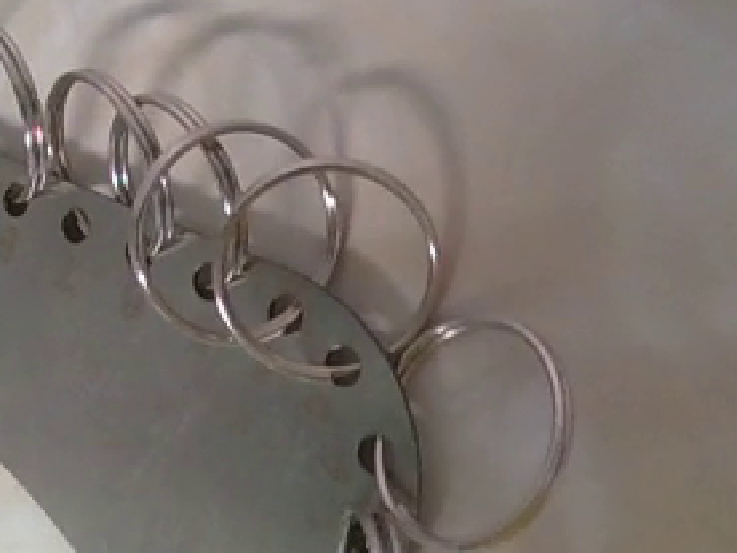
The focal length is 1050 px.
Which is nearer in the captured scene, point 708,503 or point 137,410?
point 708,503

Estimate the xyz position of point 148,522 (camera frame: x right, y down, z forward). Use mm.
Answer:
(-25, 28, 123)

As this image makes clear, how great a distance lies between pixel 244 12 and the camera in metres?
0.12

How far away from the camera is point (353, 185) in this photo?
11.3cm

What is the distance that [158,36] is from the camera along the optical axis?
0.12m

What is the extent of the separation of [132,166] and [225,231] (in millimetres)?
16

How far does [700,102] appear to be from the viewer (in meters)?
0.10

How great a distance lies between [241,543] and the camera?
11.7cm

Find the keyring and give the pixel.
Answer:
(140, 271)

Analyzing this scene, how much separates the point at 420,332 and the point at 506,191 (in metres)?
0.02

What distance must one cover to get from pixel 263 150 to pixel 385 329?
0.03 meters

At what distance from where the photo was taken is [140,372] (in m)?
0.12

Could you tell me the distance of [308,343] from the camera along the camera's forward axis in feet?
0.37

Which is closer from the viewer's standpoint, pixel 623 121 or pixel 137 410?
pixel 623 121

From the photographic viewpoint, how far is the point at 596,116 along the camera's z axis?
0.331 feet

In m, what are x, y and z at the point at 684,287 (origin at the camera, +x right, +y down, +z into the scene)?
(0.029, 0.001, 0.097)

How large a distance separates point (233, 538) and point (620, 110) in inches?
2.44
